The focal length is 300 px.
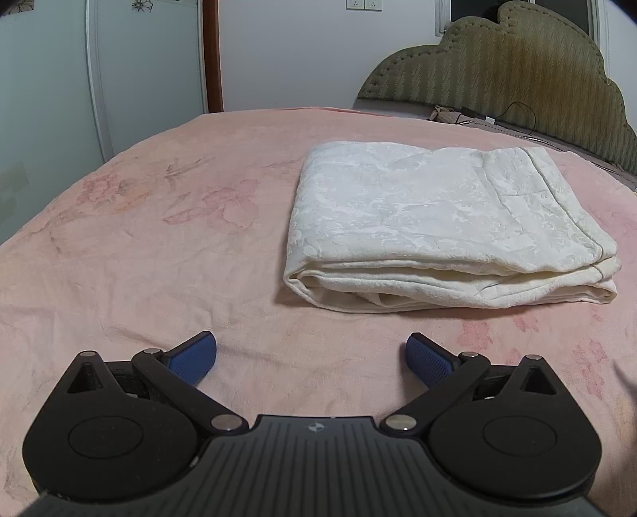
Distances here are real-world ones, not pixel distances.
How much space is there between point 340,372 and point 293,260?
2.65 inches

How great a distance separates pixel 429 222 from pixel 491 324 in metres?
0.086

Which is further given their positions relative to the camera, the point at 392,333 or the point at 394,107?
the point at 394,107

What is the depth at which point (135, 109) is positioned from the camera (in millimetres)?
835

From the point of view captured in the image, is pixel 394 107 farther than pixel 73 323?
Yes

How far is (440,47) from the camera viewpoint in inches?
42.34

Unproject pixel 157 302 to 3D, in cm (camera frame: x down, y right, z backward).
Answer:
(2.1, -10.4, -17.9)

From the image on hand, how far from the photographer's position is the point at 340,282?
165 millimetres

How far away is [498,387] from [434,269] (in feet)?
0.290

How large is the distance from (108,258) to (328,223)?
18.8 centimetres

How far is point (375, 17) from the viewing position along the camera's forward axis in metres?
1.062

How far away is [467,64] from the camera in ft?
3.559

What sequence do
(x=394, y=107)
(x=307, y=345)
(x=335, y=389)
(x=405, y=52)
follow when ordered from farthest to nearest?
(x=394, y=107), (x=405, y=52), (x=307, y=345), (x=335, y=389)

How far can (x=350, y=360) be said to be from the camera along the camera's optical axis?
155 millimetres

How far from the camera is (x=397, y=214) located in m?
0.216

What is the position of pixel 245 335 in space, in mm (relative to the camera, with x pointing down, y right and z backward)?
(37, -40, -166)

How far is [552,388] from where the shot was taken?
6.7cm

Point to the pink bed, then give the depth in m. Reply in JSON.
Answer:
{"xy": [159, 247], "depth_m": 0.228}
